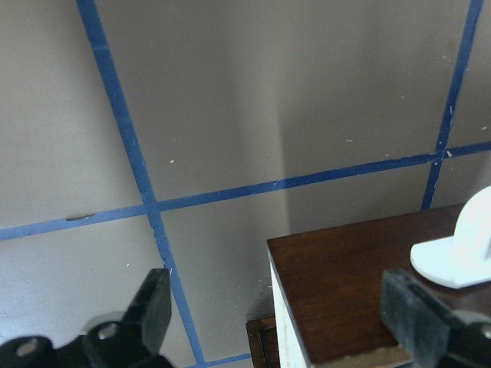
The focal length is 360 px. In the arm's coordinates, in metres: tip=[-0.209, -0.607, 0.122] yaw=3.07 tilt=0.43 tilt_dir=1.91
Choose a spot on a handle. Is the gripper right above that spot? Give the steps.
Handle: pixel (460, 254)
Where the gripper would land: (239, 144)
Gap right in the image: about 0.092 m
Gap up in the image: about -0.007 m
Image right, in the arm's axes = (cos(yaw), sin(yaw)) = (cos(3.07), sin(3.07)) = (-0.997, 0.072)
Image up, in the arm's axes = (-sin(yaw), cos(yaw)) = (-0.072, -0.997)
Move = gap right * image right + gap up * image up = 0.092 * (-0.997, 0.072) + (-0.007) * (-0.072, -0.997) = (-0.091, 0.014) m
Goal = tip + move = (-0.209, -0.607) + (-0.091, 0.014) = (-0.300, -0.593) m
Length of the move = sqrt((-0.091)^2 + 0.014^2) = 0.092 m
Lined up (within 0.02 m)? 0.092 >= 0.02, so no
